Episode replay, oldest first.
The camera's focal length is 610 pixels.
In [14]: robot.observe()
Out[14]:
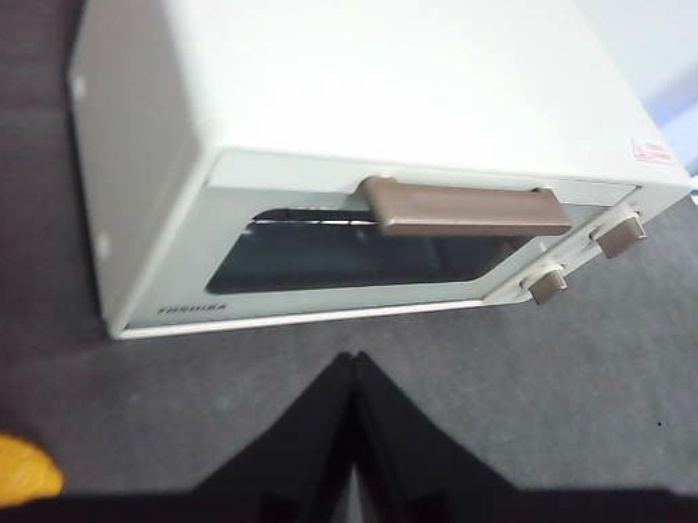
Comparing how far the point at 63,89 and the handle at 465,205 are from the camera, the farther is the point at 63,89.
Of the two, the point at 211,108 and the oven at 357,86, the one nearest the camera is the point at 211,108.
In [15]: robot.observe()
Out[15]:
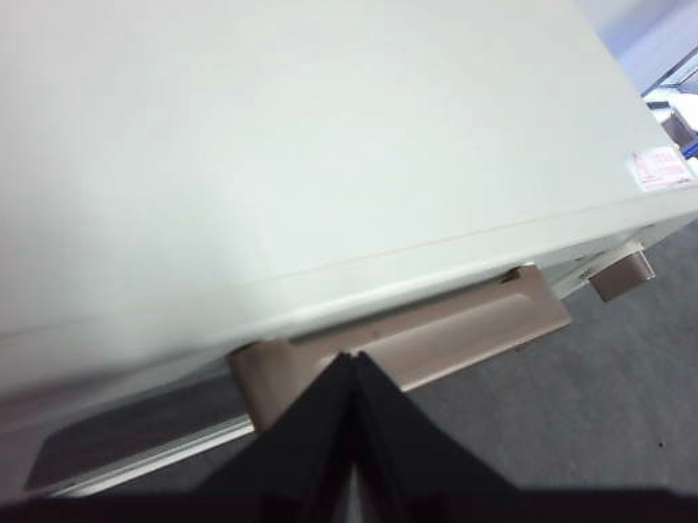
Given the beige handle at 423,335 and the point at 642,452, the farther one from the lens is the point at 642,452.
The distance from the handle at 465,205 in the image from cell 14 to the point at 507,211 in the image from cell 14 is 1.1 inches.
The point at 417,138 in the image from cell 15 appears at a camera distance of 9.0 inches.
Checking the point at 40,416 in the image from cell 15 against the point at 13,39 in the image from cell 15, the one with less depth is the point at 40,416 in the image from cell 15.
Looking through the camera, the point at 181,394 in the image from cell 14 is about 15.3 inches away.
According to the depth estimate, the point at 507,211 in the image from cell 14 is 12.9 inches from the camera.
